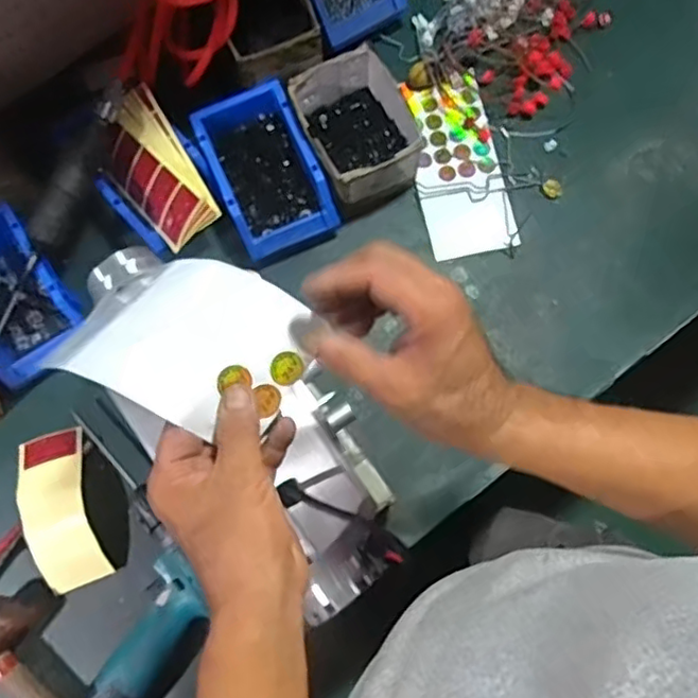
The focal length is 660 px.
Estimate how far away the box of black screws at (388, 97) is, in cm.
78.4
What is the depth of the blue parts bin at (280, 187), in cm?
78.7
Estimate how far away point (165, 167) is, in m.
0.75
